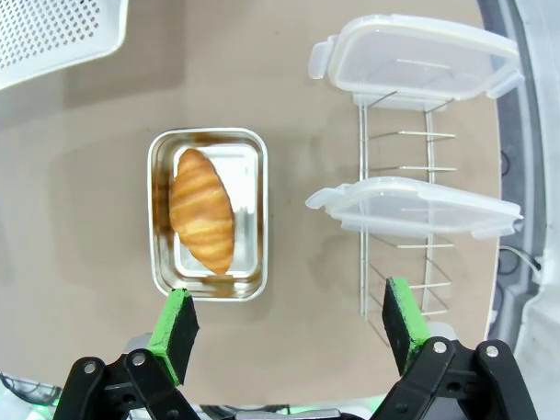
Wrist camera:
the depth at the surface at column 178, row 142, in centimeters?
Around 37cm
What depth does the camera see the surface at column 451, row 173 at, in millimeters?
Around 399mm
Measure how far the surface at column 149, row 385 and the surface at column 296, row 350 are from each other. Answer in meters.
Around 0.38m
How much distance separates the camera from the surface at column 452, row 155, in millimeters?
Around 397mm
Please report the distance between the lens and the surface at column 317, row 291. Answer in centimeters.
Around 41cm
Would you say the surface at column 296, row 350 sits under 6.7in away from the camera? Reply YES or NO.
NO
